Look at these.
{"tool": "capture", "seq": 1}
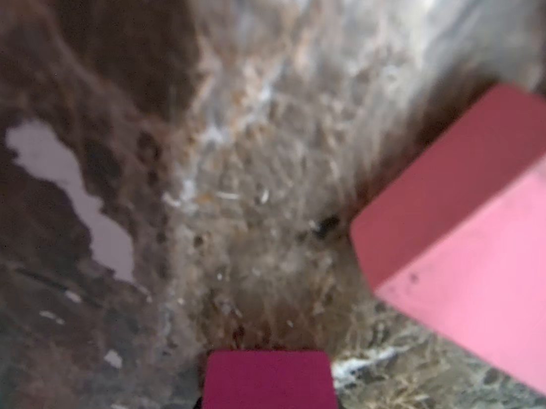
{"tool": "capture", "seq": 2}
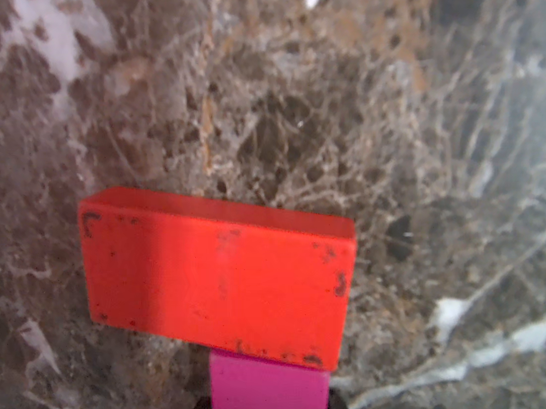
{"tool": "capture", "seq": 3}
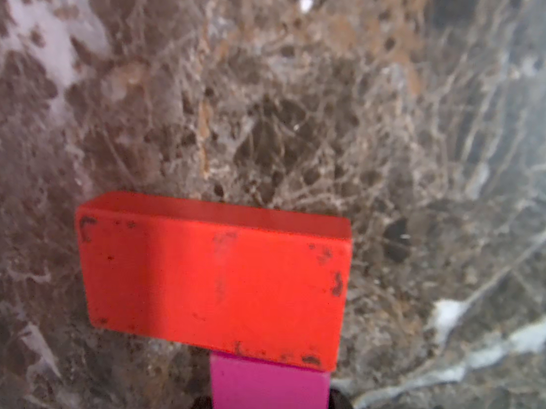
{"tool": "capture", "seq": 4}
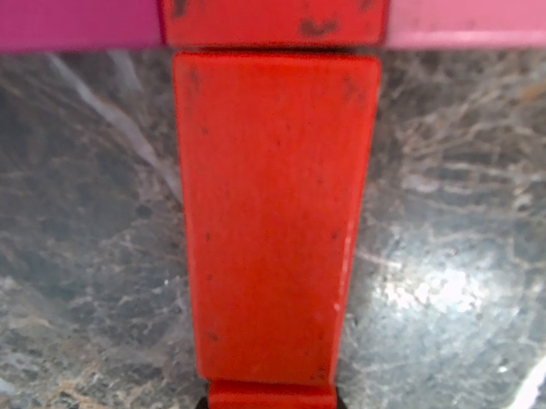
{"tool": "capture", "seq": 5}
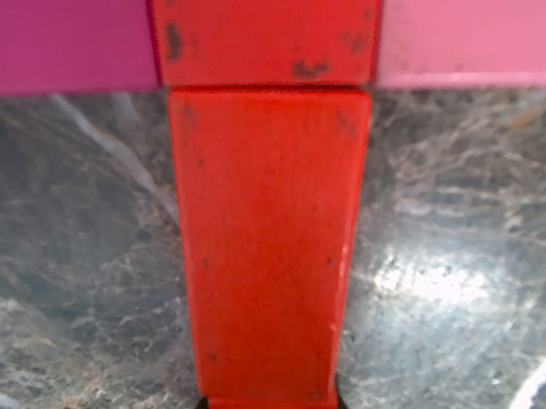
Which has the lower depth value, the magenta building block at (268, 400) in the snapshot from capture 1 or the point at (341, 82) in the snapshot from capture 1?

the point at (341, 82) in the snapshot from capture 1

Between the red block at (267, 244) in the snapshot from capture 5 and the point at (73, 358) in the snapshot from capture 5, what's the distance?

Close to 7.1 centimetres.

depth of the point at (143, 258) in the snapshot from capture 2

It's about 7.5 centimetres away.

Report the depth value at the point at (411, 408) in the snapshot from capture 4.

The point at (411, 408) in the snapshot from capture 4 sits about 9.1 centimetres away.

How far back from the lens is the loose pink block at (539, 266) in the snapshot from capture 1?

Roughly 4.2 centimetres from the viewpoint.

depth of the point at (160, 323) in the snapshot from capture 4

It's about 8.4 centimetres away.

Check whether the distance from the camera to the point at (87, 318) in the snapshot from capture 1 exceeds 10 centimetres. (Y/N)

N

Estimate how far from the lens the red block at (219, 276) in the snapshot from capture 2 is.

Approximately 7.2 centimetres.

